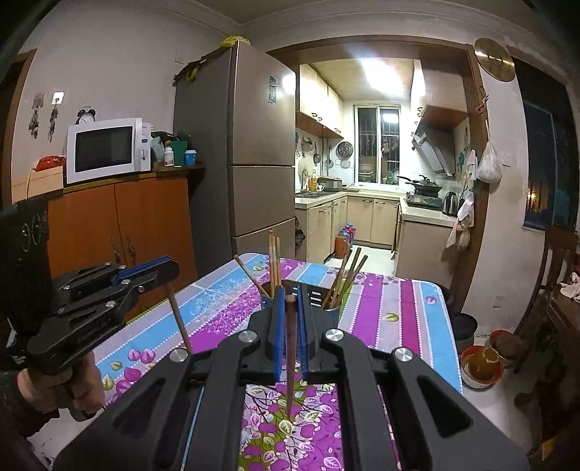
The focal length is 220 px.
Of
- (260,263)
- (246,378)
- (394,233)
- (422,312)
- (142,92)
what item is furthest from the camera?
(394,233)

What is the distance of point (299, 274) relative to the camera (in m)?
0.750

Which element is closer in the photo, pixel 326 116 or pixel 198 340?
pixel 198 340

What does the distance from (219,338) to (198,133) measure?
1.081m

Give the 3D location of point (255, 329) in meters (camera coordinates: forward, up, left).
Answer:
(0.087, -0.038, 0.015)

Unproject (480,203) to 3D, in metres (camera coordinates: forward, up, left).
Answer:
(1.025, 0.231, -1.216)

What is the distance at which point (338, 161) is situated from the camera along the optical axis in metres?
3.434

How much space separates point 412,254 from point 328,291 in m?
1.471

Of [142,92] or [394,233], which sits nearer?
[142,92]

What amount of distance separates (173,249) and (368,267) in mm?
2160

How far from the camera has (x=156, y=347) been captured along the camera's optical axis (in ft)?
1.266

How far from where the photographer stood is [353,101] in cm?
305.5

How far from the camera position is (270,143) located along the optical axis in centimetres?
115.9

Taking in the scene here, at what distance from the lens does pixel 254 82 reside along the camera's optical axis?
3.070ft

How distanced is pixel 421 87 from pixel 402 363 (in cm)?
209.6

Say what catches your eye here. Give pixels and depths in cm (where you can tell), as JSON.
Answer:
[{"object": "holder", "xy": [328, 303]}, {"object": "desk", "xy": [392, 312], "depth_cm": 52.4}]

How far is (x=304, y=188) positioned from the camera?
2.996 meters

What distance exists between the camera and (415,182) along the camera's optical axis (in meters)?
2.152
